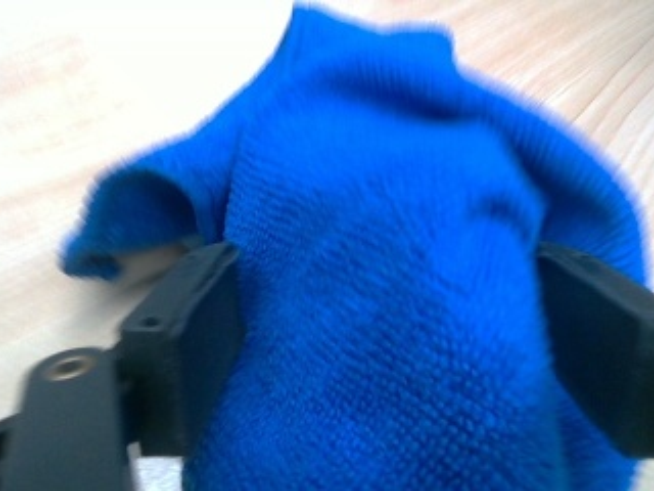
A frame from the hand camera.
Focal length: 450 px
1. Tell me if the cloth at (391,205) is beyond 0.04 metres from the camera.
Yes.
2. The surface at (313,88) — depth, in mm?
96 millimetres.
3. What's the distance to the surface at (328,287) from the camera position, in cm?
7.7 centimetres.
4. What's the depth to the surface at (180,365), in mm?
63 millimetres.
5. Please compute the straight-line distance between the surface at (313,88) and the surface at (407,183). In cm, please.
3.0 centimetres.
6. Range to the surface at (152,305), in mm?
69 millimetres.
